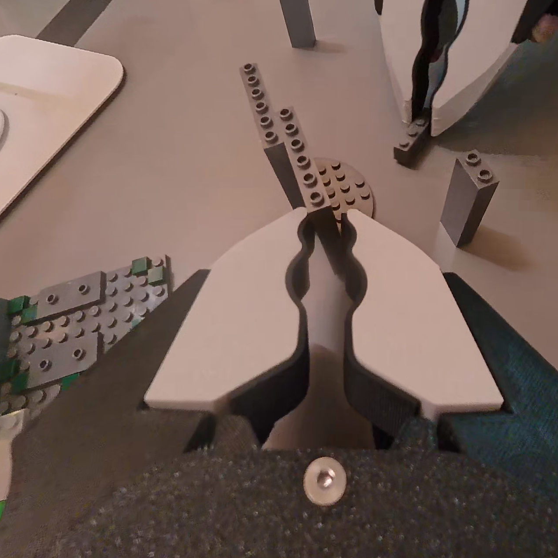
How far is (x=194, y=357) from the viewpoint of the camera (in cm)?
7.6

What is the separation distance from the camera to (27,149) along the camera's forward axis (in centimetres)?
25.3

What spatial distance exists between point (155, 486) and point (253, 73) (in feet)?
0.463

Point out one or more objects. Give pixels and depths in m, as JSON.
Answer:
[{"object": "tall dark grey wall assembly", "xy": [275, 127], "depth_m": 0.127}]

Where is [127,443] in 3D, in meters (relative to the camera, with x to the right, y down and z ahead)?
(-0.023, 0.025, 0.064)

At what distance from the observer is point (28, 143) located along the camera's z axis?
0.836 feet

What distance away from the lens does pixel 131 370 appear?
75 mm

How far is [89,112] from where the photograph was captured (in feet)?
0.823

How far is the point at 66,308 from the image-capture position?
0.633 feet

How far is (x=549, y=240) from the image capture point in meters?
0.141

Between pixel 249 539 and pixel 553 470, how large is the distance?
4.6cm

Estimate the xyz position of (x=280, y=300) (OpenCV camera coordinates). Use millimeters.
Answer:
(1, 4, 87)

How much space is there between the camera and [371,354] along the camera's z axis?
0.072m

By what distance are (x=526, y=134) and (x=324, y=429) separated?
0.574ft
